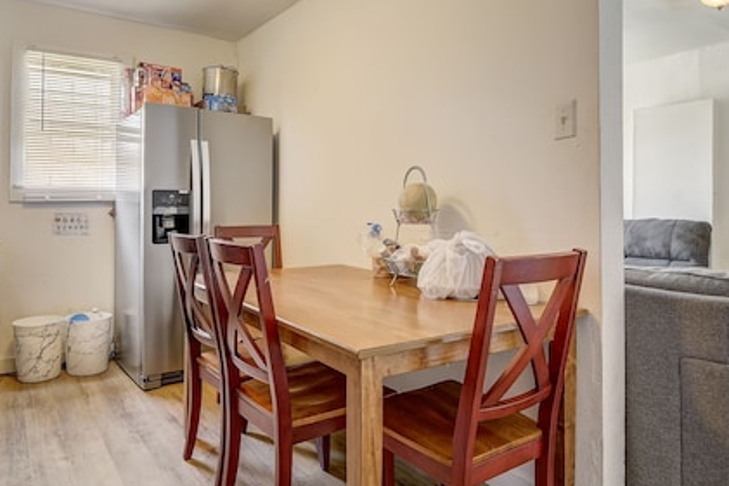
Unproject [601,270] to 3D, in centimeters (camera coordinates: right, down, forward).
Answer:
(76, 9, 176)

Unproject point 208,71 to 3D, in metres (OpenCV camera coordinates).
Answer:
(-1.11, -1.22, 3.69)

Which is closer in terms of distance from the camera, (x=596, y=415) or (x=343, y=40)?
(x=596, y=415)

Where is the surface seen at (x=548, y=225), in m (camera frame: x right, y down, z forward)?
(0.65, -0.07, 1.92)

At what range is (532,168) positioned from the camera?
77.3 inches

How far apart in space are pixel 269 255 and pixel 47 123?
1.68 m

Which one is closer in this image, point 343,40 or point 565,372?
point 565,372

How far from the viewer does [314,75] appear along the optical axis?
3.25m

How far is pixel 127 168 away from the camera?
3.35 m

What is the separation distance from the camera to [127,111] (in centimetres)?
356

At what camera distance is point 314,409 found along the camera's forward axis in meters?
1.72

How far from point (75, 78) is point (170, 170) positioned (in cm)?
106

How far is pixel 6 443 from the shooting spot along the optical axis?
2.43 meters

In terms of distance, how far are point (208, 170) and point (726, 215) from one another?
13.5ft

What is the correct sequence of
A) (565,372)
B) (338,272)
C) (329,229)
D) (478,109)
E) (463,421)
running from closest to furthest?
(463,421)
(565,372)
(478,109)
(338,272)
(329,229)

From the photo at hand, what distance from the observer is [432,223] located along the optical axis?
7.67ft

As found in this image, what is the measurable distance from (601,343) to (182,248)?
4.91 feet

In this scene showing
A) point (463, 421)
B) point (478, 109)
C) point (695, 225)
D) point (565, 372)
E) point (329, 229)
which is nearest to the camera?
point (463, 421)

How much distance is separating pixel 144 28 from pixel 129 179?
3.95ft

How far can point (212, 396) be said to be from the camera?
3072 millimetres

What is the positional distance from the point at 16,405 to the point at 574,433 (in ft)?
9.13

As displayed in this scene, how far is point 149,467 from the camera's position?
7.37ft
